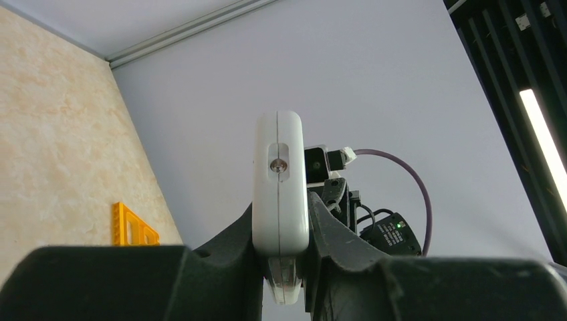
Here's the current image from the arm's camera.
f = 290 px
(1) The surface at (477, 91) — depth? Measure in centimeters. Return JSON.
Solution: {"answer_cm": 81.7}
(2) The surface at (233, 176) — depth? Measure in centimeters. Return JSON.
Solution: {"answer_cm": 81.8}
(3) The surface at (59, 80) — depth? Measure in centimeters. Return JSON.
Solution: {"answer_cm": 53.7}
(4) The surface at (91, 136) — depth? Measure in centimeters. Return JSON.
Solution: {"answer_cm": 56.5}
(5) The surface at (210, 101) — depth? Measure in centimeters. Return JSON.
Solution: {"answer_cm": 81.9}
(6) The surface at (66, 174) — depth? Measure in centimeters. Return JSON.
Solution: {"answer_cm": 46.5}
